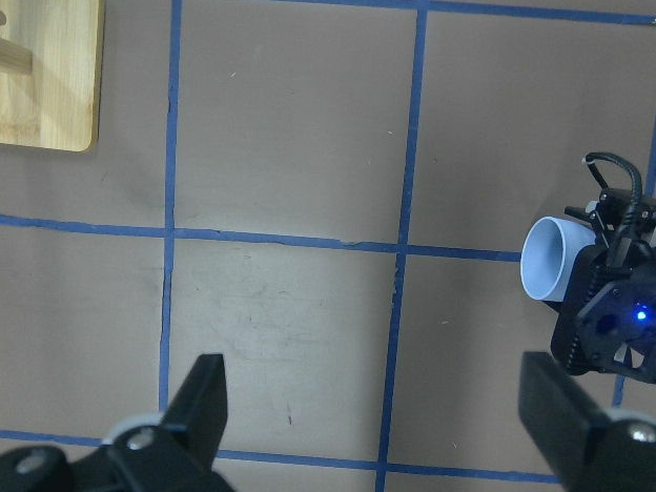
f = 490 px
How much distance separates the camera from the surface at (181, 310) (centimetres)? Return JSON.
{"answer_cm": 51.2}
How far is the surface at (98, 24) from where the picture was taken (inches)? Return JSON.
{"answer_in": 18.8}
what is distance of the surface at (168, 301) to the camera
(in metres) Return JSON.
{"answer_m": 0.512}
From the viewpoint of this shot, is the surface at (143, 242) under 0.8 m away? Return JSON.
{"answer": true}
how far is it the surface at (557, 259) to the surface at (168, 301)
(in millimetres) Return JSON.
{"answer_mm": 389}
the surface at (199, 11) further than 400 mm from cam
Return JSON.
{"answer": true}
